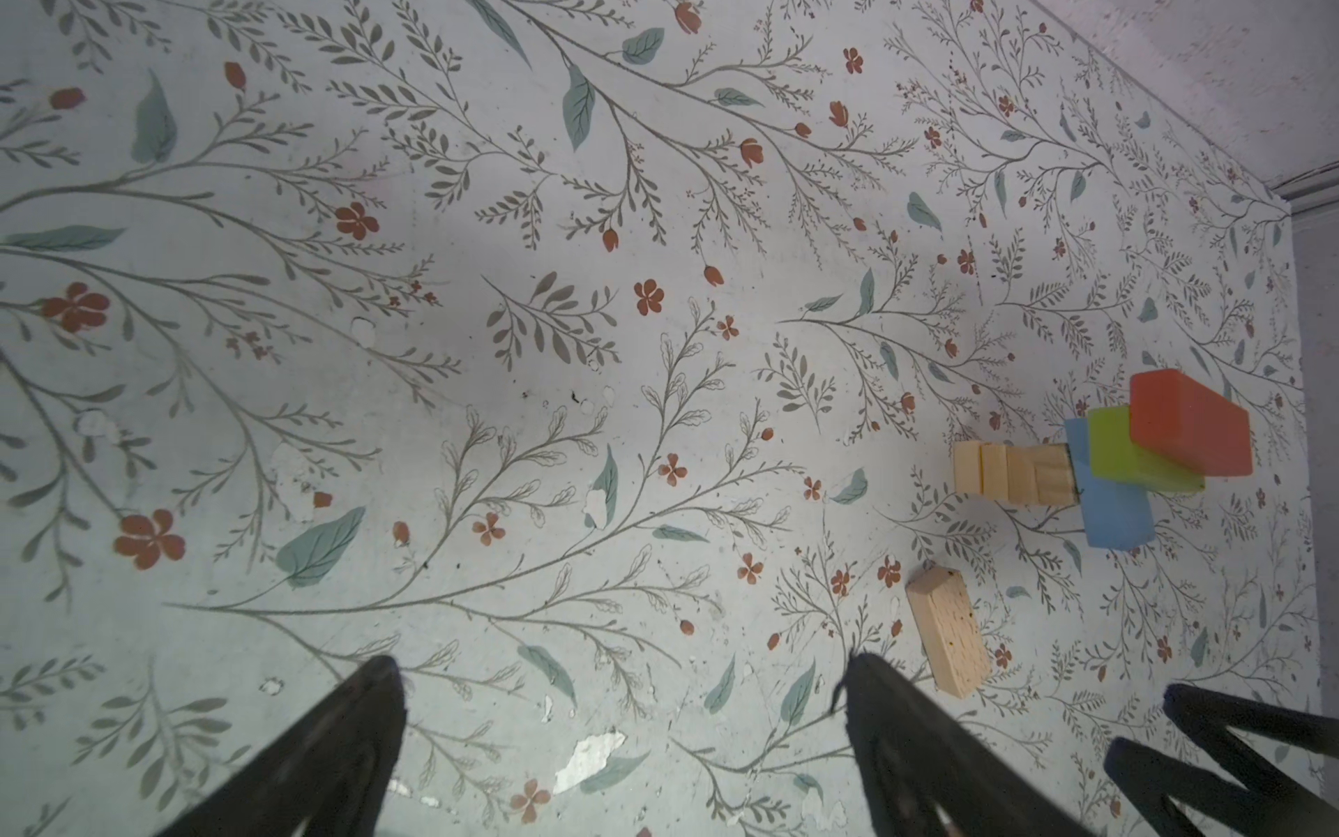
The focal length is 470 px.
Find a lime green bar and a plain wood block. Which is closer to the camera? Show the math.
Lime green bar: pixel (1123, 463), depth ≈ 21.1 cm
Plain wood block: pixel (936, 594), depth ≈ 26.0 cm
Depths: 21.1 < 26.0
Closer to the camera: lime green bar
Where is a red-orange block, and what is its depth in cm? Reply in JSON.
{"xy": [1188, 423], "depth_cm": 19.5}
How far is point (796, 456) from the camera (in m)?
0.253
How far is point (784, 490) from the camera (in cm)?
24.8
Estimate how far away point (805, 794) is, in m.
0.235
